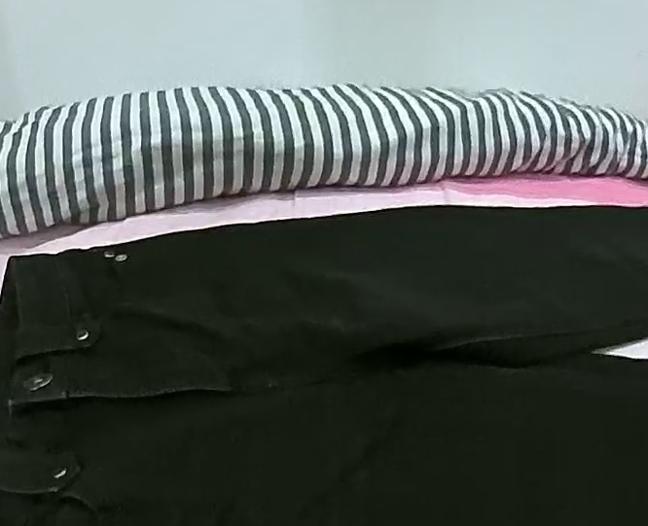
camera depth of the spot at pixel <58, 372> - 35 centimetres
dist the spot at pixel <462, 96> to the striped grey-white blanket roll at <241, 159> - 25 centimetres
the striped grey-white blanket roll at <241, 159> vs the spot at pixel <242, 29> closest - the striped grey-white blanket roll at <241, 159>
distance the spot at pixel <58, 372> to the spot at pixel <5, 494> - 9 centimetres
more distant: the spot at pixel <5, 494> or the spot at pixel <11, 395> - the spot at pixel <11, 395>
more distant of the spot at pixel <394, 53> / the spot at pixel <603, 405> - the spot at pixel <394, 53>
